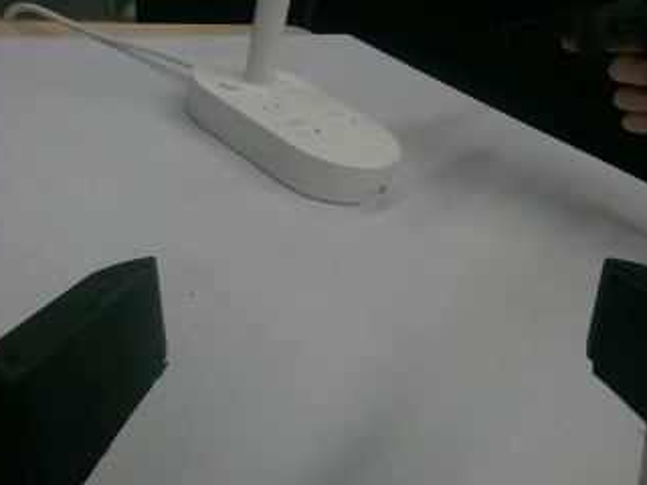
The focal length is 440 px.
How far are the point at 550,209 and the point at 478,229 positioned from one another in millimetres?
107

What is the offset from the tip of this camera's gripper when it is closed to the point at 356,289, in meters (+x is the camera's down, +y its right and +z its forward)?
(0.018, 0.005, 0.121)

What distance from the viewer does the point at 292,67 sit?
475 mm

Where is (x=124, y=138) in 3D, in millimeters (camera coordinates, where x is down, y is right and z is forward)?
(-68, -130, 289)

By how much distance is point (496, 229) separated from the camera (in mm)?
323

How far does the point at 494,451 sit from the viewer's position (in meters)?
0.178

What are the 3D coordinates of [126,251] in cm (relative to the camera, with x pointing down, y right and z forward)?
(0.4, -9.5, 21.4)

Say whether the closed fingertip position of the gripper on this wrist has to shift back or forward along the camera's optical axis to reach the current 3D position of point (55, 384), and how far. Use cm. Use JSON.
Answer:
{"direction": "back", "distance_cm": 5.3}

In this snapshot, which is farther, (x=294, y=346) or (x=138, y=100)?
(x=138, y=100)

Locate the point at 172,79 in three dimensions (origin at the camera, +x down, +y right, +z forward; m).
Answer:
(-0.139, -0.128, 0.377)

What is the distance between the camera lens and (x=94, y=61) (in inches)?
14.31

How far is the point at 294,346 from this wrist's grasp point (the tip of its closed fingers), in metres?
0.094

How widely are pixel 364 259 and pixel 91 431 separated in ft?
0.649

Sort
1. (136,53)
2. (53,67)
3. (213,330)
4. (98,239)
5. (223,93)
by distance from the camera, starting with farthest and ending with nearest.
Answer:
(136,53) → (53,67) → (223,93) → (98,239) → (213,330)

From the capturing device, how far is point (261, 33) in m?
0.313

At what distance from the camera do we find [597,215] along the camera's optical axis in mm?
391

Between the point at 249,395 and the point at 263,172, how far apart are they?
167mm

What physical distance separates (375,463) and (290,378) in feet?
0.152

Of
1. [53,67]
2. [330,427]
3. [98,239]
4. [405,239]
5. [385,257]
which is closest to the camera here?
[330,427]

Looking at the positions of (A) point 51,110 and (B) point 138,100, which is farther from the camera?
(B) point 138,100

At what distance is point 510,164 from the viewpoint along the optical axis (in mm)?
430

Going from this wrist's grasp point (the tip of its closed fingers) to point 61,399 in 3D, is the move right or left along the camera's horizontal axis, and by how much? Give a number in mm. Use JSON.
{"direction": "left", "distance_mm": 49}

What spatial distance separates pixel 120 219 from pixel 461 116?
40.4 centimetres

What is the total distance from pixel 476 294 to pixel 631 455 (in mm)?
105

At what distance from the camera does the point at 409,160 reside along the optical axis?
1.231ft

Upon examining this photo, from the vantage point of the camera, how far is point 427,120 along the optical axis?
0.462m
